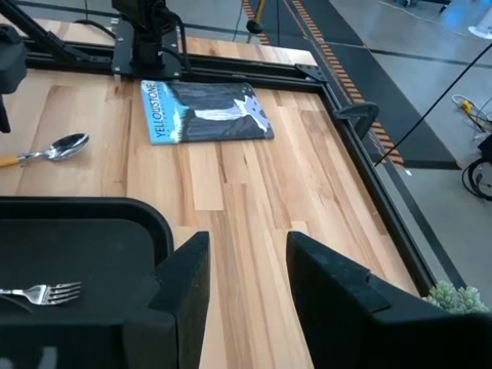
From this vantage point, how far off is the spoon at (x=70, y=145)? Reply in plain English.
Somewhere near 47 centimeters.
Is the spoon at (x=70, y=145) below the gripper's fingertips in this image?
No.
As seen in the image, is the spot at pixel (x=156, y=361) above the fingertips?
No.
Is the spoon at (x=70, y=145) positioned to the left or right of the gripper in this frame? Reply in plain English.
I'd say left.
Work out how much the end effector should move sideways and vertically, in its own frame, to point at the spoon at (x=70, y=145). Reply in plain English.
The gripper should go 23 centimeters to the left and 5 centimeters down.
